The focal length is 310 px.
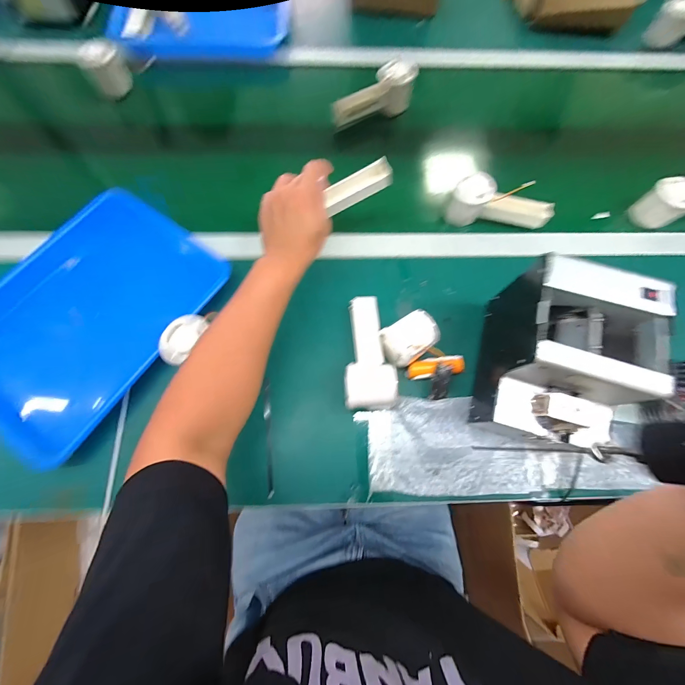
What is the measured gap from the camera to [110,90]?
0.583 meters

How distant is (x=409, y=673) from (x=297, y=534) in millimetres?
283

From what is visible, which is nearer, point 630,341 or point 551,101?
point 630,341

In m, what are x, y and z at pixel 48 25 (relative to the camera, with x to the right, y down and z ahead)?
(-0.570, -0.616, 0.609)

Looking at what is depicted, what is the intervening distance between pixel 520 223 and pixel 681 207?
0.749 feet

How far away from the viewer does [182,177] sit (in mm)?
659

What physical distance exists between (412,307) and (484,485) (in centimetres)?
25.9

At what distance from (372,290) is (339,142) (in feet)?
1.452

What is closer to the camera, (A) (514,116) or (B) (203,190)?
(B) (203,190)

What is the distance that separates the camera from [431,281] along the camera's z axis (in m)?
0.475

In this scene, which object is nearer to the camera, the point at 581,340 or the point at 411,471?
the point at 581,340

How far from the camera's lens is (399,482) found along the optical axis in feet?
1.300

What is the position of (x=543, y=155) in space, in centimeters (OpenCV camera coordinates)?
(78.6, -73.2, 122.7)

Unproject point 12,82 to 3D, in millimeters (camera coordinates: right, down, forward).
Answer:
(-648, -510, 616)

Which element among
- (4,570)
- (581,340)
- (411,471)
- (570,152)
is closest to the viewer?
(581,340)

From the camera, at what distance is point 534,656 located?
28.4 cm

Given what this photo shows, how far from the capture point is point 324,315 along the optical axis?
0.472 m

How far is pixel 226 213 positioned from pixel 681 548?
82.5 cm

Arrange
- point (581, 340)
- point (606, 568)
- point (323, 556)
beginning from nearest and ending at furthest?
point (606, 568), point (581, 340), point (323, 556)

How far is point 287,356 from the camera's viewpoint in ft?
1.483

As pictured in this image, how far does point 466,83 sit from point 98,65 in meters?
1.575

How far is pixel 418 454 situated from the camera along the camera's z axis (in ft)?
1.333

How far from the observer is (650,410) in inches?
15.94
